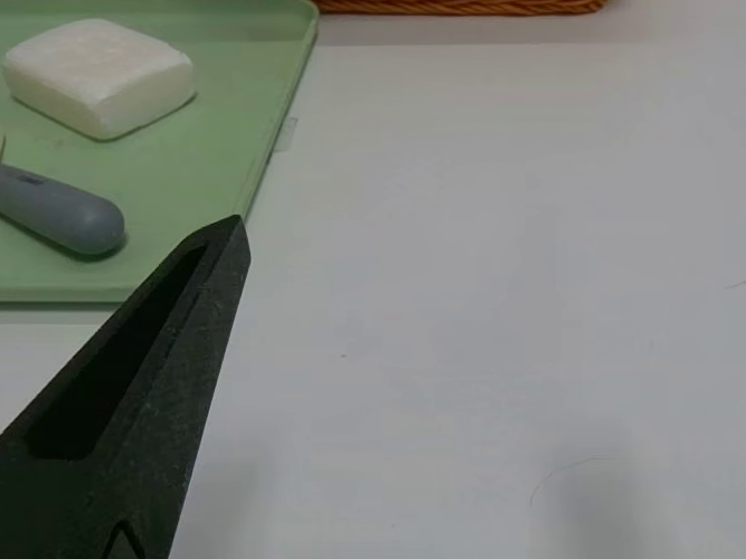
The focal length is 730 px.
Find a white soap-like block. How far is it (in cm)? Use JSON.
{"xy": [93, 73], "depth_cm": 33.5}
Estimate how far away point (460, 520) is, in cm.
19.8
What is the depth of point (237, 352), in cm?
24.5
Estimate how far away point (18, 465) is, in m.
0.071
